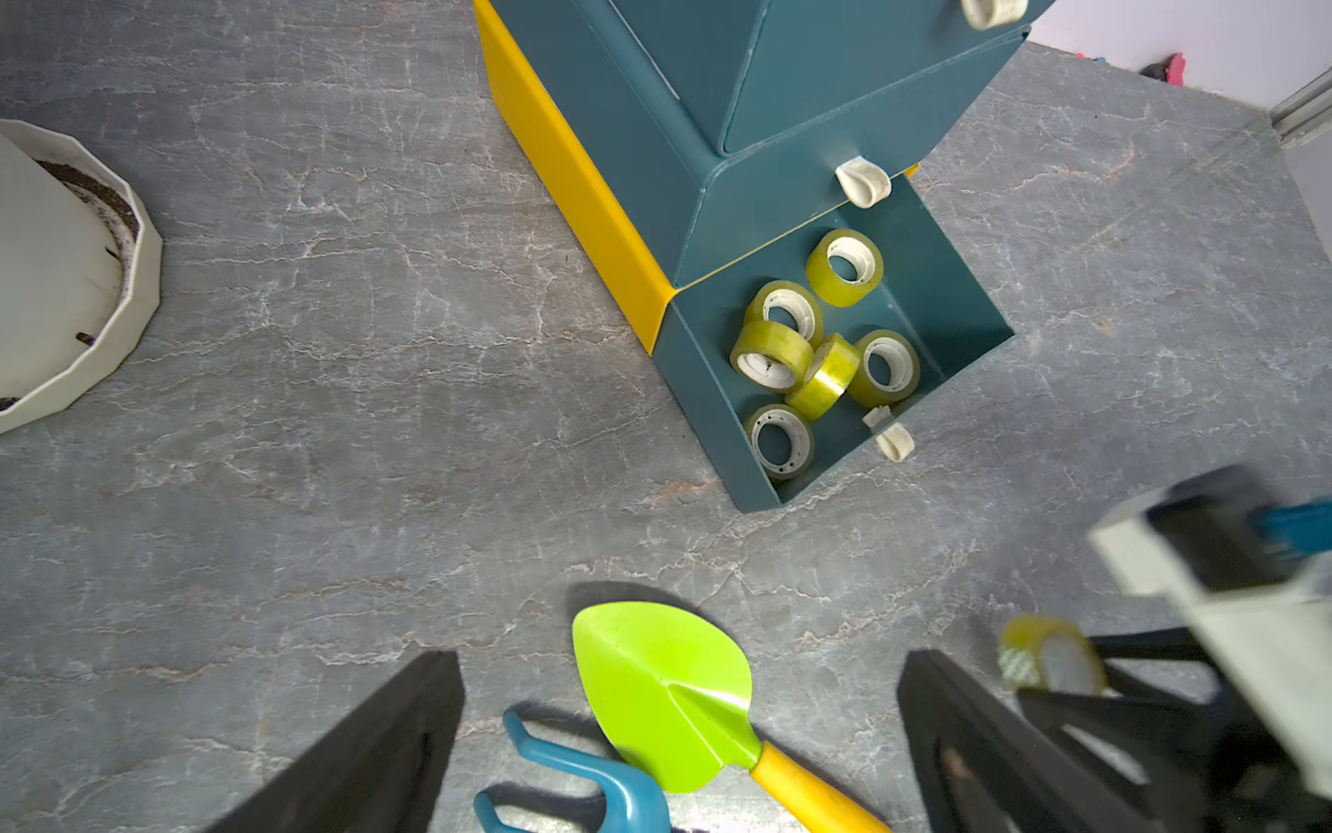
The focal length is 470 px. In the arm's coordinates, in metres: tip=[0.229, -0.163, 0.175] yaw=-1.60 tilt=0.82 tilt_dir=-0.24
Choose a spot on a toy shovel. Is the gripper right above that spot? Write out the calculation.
Toy shovel: pixel (649, 720)
Going straight down, the gripper lands at: (607, 619)
Error right in the picture ≈ 0.023 m
Error up in the picture ≈ -0.044 m
Picture right, in the arm's axes = (cos(yaw), sin(yaw)) = (cos(-1.60), sin(-1.60)) = (-0.029, -1.000)
Picture up, in the arm's axes = (-sin(yaw), cos(yaw)) = (1.000, -0.029)
Move = error right · picture right + error up · picture up = 0.023 · (-0.029, -1.000) + (-0.044) · (1.000, -0.029) = (-0.045, -0.022) m
Target = tip + move = (0.229, -0.163) + (-0.045, -0.022) = (0.184, -0.185) m
Length of the move = √((-0.045)² + (-0.022)²) = 0.050 m
Lined up (within 0.02 m)? 0.050 ≥ 0.02, so no
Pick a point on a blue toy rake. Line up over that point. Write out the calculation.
Blue toy rake: pixel (636, 802)
Going straight down, the gripper lands at: (607, 619)
Error right in the picture ≈ 0.015 m
Error up in the picture ≈ -0.071 m
Picture right, in the arm's axes = (cos(yaw), sin(yaw)) = (cos(-1.60), sin(-1.60)) = (-0.029, -1.000)
Picture up, in the arm's axes = (-sin(yaw), cos(yaw)) = (1.000, -0.029)
Move = error right · picture right + error up · picture up = 0.015 · (-0.029, -1.000) + (-0.071) · (1.000, -0.029) = (-0.071, -0.013) m
Target = tip + move = (0.229, -0.163) + (-0.071, -0.013) = (0.158, -0.176) m
Length of the move = √((-0.071)² + (-0.013)²) = 0.072 m
Lined up before the move (within 0.02 m)? 0.072 ≥ 0.02, so no
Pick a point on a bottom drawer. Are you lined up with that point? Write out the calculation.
Bottom drawer: pixel (959, 303)
Going straight down, the gripper lands at: (607, 619)
Error right in the picture ≈ 0.213 m
Error up in the picture ≈ 0.172 m
Picture right, in the arm's axes = (cos(yaw), sin(yaw)) = (cos(-1.60), sin(-1.60)) = (-0.029, -1.000)
Picture up, in the arm's axes = (-sin(yaw), cos(yaw)) = (1.000, -0.029)
Move = error right · picture right + error up · picture up = 0.213 · (-0.029, -1.000) + 0.172 · (1.000, -0.029) = (0.166, -0.218) m
Target = tip + move = (0.229, -0.163) + (0.166, -0.218) = (0.395, -0.381) m
Length of the move = √(0.166² + (-0.218)²) = 0.274 m
Lined up (within 0.02 m)? 0.274 ≥ 0.02, so no
